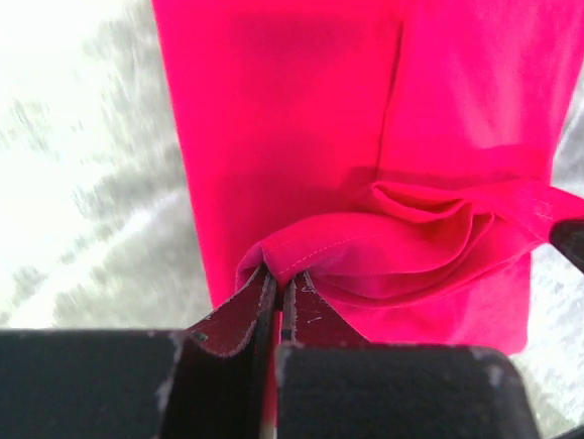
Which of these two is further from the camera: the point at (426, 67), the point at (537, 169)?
point at (537, 169)

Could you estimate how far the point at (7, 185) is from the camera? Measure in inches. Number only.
5.8

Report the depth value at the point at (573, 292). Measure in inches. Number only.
12.3

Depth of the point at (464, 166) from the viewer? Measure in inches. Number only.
8.2

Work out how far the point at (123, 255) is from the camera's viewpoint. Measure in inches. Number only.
6.8

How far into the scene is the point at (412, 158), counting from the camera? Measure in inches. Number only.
7.7

